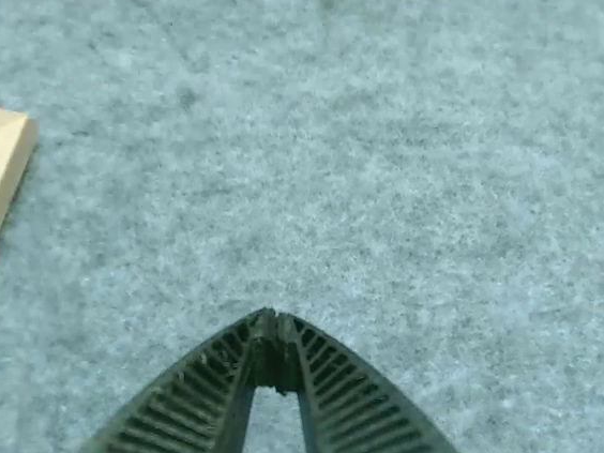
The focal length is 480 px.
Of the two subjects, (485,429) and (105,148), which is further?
(105,148)

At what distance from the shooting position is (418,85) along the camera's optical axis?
0.183 m

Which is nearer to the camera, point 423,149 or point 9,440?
point 9,440

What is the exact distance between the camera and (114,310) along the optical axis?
151mm

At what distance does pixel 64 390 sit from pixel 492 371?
127 mm

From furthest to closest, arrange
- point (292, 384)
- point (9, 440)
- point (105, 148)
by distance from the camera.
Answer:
1. point (105, 148)
2. point (9, 440)
3. point (292, 384)

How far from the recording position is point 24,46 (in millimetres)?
185

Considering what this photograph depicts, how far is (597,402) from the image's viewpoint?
0.472 feet

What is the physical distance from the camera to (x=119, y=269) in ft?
0.511

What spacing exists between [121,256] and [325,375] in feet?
0.287

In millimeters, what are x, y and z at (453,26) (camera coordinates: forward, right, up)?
(194, 60, 80)

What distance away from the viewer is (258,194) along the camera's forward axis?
166 mm

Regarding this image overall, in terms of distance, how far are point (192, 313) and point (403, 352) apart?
6.7cm

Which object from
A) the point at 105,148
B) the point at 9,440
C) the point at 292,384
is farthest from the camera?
the point at 105,148

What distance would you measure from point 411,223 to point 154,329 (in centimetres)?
9.0

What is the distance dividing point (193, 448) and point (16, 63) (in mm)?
166

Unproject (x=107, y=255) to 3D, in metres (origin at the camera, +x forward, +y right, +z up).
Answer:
(0.157, -0.063, -0.009)

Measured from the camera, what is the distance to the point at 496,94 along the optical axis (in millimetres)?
182

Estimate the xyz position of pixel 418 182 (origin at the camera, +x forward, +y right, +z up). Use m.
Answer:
(0.169, 0.041, 0.015)

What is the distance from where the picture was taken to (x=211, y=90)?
180mm

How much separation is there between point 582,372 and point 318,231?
0.092m

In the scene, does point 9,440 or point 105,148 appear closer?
point 9,440

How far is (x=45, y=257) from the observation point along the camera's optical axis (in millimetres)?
157
